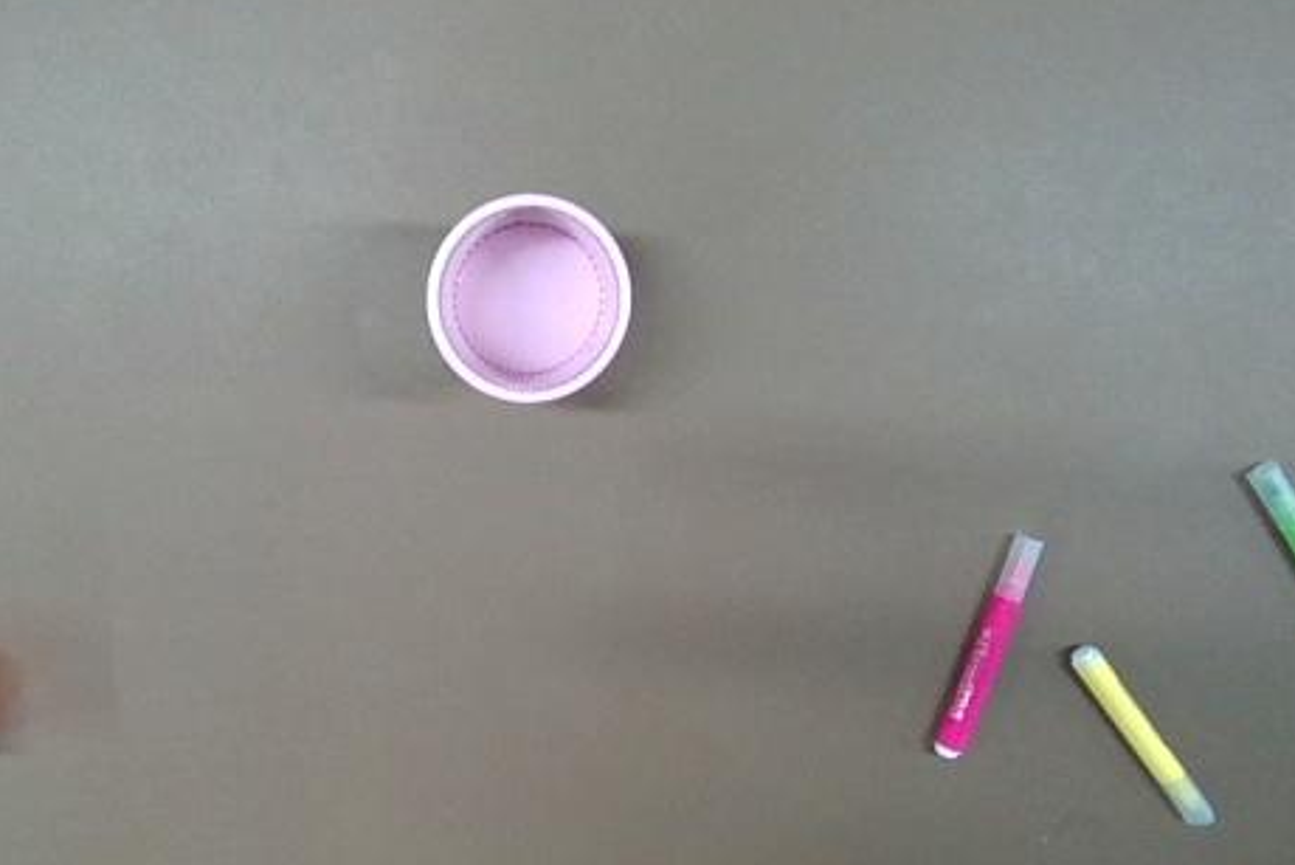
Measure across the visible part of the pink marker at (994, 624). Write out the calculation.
Actual size: about 13.1 cm
Opposite edges: (944, 755), (1029, 537)
Size in the image = sqrt((1029 - 944)^2 + (755 - 537)^2) = 234 px
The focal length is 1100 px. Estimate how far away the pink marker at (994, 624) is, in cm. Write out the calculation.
Depth = focal length * actual size / size in the image = 1100 * 13.1 / 234 = 61.6 cm
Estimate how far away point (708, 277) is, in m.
0.572
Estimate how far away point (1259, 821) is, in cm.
63.5
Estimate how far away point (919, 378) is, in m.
0.581
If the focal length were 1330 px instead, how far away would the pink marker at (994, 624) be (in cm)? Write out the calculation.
Depth = focal length * actual size / size in the image = 1330 * 13.1 / 234 = 74.5 cm
